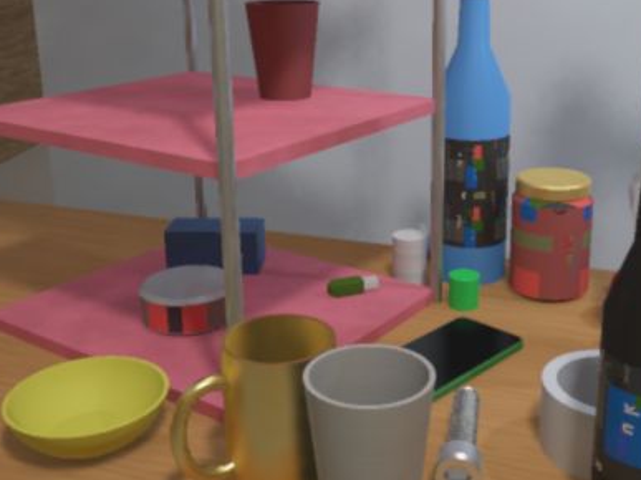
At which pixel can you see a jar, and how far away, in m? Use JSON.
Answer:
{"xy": [550, 235], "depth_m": 0.800}

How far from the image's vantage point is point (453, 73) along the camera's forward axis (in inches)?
32.41

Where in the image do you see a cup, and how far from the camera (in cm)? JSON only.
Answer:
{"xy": [284, 47], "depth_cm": 75.5}

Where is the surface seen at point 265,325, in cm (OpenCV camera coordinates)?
(-3.5, 5.5, 57.5)

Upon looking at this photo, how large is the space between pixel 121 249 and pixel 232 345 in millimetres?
479

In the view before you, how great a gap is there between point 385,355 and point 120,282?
428 mm

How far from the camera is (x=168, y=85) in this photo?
2.856 ft

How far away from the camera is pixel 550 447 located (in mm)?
588

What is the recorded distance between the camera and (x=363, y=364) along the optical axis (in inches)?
20.72

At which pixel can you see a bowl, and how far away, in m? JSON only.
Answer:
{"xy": [86, 406], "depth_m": 0.668}

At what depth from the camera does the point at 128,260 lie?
3.067 ft

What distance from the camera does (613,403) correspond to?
48.7cm

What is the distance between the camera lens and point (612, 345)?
1.573 ft

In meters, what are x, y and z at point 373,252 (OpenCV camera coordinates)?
(0.059, 0.014, 0.971)

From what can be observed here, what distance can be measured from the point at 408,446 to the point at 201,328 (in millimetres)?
319

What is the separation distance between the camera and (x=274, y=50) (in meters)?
0.758
